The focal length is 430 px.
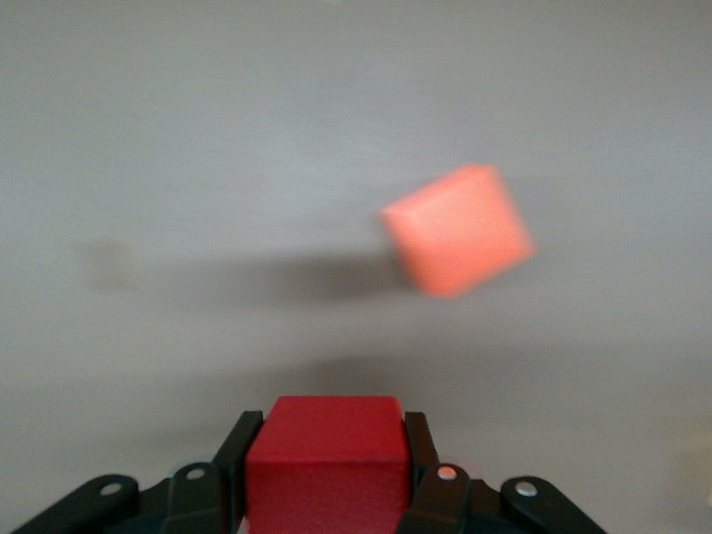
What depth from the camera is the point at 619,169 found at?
251 mm

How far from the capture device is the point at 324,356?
0.846 feet

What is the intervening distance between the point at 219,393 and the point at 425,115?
20.1 cm

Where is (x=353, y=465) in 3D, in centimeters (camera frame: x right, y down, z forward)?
(-0.2, 5.5, 12.2)

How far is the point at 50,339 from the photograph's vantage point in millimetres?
246

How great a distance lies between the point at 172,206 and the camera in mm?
240

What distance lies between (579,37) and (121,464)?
36.6cm

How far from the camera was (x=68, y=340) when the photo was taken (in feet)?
0.810

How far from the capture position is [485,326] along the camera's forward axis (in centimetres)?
26.0

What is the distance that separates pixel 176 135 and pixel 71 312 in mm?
118

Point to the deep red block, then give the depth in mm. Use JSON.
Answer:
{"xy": [324, 462], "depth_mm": 122}

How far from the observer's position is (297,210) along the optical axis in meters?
0.245

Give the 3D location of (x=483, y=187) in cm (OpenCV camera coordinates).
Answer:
(6.3, -4.3, 21.8)

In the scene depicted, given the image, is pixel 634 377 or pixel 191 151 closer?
pixel 191 151

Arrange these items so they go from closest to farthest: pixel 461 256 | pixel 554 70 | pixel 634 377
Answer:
pixel 461 256, pixel 554 70, pixel 634 377

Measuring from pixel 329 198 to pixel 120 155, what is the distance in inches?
4.61

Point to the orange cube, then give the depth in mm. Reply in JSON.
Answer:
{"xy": [458, 230], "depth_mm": 218}

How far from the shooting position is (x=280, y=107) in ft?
0.776

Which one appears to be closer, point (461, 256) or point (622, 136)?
point (461, 256)
